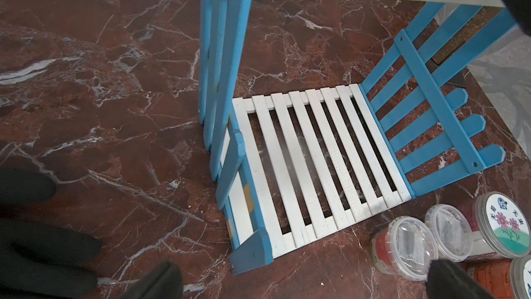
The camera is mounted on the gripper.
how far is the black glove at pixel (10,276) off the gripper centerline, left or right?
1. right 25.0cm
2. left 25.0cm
2
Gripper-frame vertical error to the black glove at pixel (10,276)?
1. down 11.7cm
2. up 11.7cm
1
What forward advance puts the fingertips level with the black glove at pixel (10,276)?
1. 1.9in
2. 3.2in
2
